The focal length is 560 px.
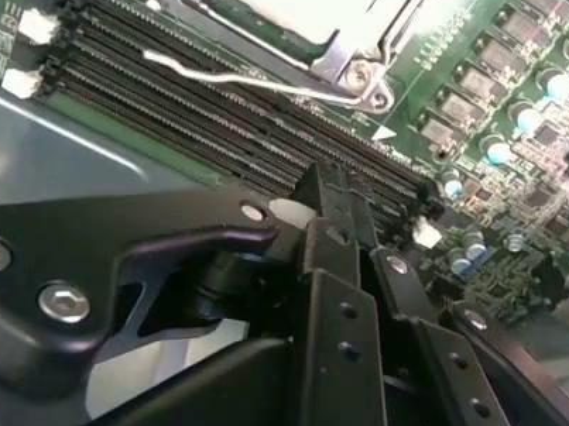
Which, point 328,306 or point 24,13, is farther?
point 24,13

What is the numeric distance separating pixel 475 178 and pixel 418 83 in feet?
0.147

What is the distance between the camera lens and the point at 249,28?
0.593 ft

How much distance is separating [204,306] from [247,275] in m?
0.010

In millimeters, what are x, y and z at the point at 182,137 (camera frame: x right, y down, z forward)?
(-37, -27, 204)

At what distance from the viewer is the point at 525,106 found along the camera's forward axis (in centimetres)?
18.8

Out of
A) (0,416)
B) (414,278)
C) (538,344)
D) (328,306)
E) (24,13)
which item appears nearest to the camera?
(0,416)

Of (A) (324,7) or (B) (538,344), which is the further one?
(B) (538,344)

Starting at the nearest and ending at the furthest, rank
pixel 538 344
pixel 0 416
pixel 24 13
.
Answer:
pixel 0 416 < pixel 24 13 < pixel 538 344

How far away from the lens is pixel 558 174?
20.8cm

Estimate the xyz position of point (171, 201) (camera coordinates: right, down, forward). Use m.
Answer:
(-0.020, -0.002, 0.101)

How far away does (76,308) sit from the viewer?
0.228 ft

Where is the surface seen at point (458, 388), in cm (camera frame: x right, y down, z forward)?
(2.6, 2.7, 8.4)

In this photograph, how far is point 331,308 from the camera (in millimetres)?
89

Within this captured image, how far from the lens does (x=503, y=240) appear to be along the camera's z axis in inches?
8.88

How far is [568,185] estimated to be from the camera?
21.0cm

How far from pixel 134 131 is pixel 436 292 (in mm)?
142

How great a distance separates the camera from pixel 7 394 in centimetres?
6.6

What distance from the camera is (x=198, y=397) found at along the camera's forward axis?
71mm

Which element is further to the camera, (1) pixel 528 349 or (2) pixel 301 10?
(1) pixel 528 349

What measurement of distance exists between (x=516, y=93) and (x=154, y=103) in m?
0.125

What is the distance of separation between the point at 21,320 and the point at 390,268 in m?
0.077

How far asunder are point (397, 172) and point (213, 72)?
74mm
